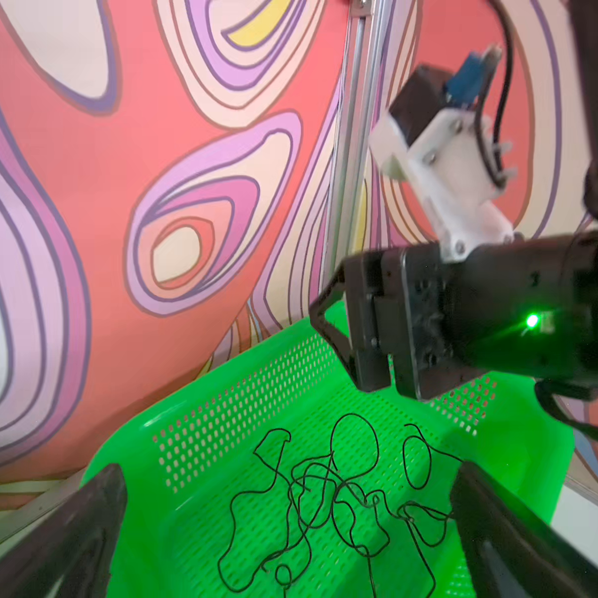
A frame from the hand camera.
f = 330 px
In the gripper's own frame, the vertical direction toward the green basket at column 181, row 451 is down.
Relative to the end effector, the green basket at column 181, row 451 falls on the left.
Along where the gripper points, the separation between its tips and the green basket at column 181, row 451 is 15.3 cm.
